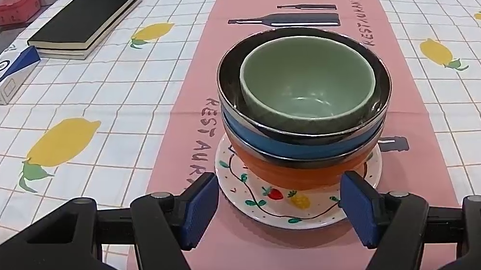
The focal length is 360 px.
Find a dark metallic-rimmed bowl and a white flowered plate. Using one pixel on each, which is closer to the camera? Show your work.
Dark metallic-rimmed bowl: at (378, 104), depth ≈ 23.4 cm
White flowered plate: at (277, 205), depth ≈ 27.7 cm
Compare the depths: 23.4 < 27.7
Closer to the camera: dark metallic-rimmed bowl
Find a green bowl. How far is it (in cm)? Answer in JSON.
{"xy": [307, 86], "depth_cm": 28.3}
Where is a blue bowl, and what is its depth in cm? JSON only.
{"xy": [301, 151], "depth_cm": 21.6}
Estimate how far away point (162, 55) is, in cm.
49.2
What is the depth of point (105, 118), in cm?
39.3
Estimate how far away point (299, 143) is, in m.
0.21
